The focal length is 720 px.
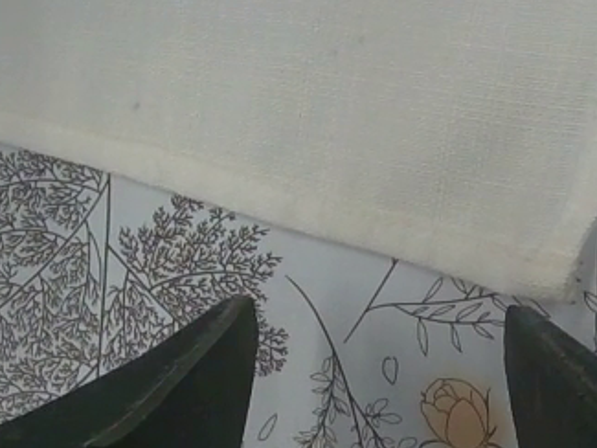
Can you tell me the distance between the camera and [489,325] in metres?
0.17

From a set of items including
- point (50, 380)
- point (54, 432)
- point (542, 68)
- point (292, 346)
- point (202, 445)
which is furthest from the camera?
point (50, 380)

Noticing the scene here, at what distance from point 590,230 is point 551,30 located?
0.04 metres

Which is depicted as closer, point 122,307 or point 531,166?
point 531,166

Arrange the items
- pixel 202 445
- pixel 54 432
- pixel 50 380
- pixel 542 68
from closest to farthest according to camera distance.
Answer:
pixel 54 432 < pixel 202 445 < pixel 542 68 < pixel 50 380

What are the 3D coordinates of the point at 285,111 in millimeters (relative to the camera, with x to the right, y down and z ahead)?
(-3, -28, 182)

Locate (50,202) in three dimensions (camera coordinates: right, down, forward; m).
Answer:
(-0.070, -0.006, 0.215)

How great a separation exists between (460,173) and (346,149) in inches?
1.14

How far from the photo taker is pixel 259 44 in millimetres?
183

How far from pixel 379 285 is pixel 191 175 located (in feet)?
0.19

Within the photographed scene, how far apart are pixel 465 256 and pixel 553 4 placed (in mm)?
60

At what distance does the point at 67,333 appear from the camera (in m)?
0.22

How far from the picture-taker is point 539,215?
0.16 meters

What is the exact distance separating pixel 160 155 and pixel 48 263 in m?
0.05

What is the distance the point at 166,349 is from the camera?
0.12 m

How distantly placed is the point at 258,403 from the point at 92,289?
0.06 metres

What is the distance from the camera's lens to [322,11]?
176 millimetres

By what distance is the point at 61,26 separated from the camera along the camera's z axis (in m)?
0.21

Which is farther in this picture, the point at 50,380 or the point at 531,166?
the point at 50,380

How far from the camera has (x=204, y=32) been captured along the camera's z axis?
0.620 feet

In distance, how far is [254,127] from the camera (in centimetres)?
18.6

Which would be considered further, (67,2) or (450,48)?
(67,2)

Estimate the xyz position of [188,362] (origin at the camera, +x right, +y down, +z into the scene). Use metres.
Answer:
(-0.016, 0.020, 0.108)
